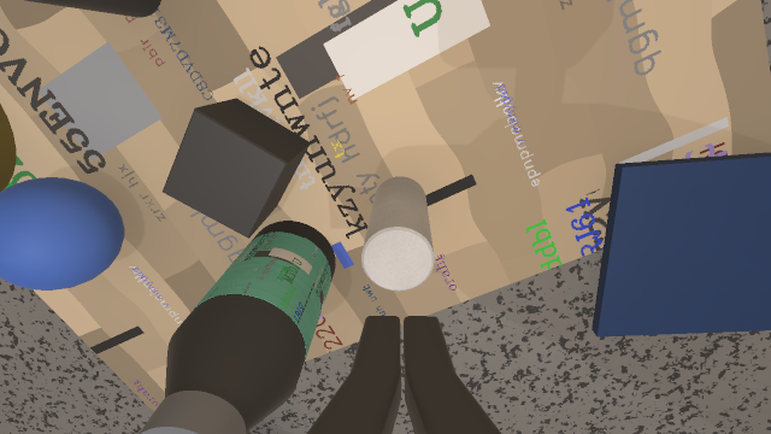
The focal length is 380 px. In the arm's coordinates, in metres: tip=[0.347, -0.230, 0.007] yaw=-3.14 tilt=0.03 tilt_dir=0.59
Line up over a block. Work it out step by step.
Block: at (234, 164)
Going straight down, the gripper lands at: (403, 249)
Offset right in the picture ≈ -0.073 m
Offset up in the picture ≈ 0.027 m
Picture right, in the arm's axes = (cos(yaw), sin(yaw)) = (cos(-3.14), sin(-3.14)) = (-1.000, -0.002)
Picture up, in the arm's axes = (-sin(yaw), cos(yaw)) = (0.002, -1.000)
Move = offset right × picture right + offset up × picture up = -0.073 × (-1.000, -0.002) + 0.027 × (0.002, -1.000) = (0.073, -0.027) m
New position = tip + move = (0.347, -0.230) + (0.073, -0.027) = (0.420, -0.257) m
Length of the move = √(0.073² + (-0.027)²) = 0.078 m
Already lined up (within 0.02 m)? 0.078 ≥ 0.02, so no
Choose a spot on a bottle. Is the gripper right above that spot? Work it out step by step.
Bottle: at (247, 335)
Going straight down, the gripper lands at: (403, 249)
Offset right in the picture ≈ -0.056 m
Offset up in the picture ≈ -0.024 m
Picture right, in the arm's axes = (cos(yaw), sin(yaw)) = (cos(-3.14), sin(-3.14)) = (-1.000, -0.002)
Picture up, in the arm's axes = (-sin(yaw), cos(yaw)) = (0.002, -1.000)
Move = offset right × picture right + offset up × picture up = -0.056 × (-1.000, -0.002) + (-0.024) × (0.002, -1.000) = (0.056, 0.024) m
New position = tip + move = (0.347, -0.230) + (0.056, 0.024) = (0.403, -0.206) m
Length of the move = √(0.056² + 0.024²) = 0.061 m
Lined up (within 0.02 m)? 0.061 ≥ 0.02, so no
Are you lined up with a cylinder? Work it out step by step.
Cylinder: at (399, 236)
Going straight down, the gripper lands at: (403, 249)
Offset right in the picture ≈ -0.002 m
Offset up in the picture ≈ 0.005 m
Picture right, in the arm's axes = (cos(yaw), sin(yaw)) = (cos(-3.14), sin(-3.14)) = (-1.000, -0.002)
Picture up, in the arm's axes = (-sin(yaw), cos(yaw)) = (0.002, -1.000)
Move = offset right × picture right + offset up × picture up = -0.002 × (-1.000, -0.002) + 0.005 × (0.002, -1.000) = (0.002, -0.005) m
New position = tip + move = (0.347, -0.230) + (0.002, -0.005) = (0.349, -0.235) m
Length of the move = √(0.002² + (-0.005)²) = 0.005 m
Lined up (within 0.02 m)? 0.005 < 0.02, so yes
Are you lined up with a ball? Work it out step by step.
Ball: at (57, 233)
Going straight down, the gripper lands at: (403, 249)
Offset right in the picture ≈ -0.160 m
Offset up in the picture ≈ -0.005 m (measured in the arm's xy plane; from this camera angle, the point appears above the landing spot)
Picture right, in the arm's axes = (cos(yaw), sin(yaw)) = (cos(-3.14), sin(-3.14)) = (-1.000, -0.002)
Picture up, in the arm's axes = (-sin(yaw), cos(yaw)) = (0.002, -1.000)
Move = offset right × picture right + offset up × picture up = -0.160 × (-1.000, -0.002) + (-0.005) × (0.002, -1.000) = (0.160, 0.005) m
New position = tip + move = (0.347, -0.230) + (0.160, 0.005) = (0.507, -0.225) m
Length of the move = √(0.160² + 0.005²) = 0.160 m
Lined up (within 0.02 m)? 0.160 ≥ 0.02, so no
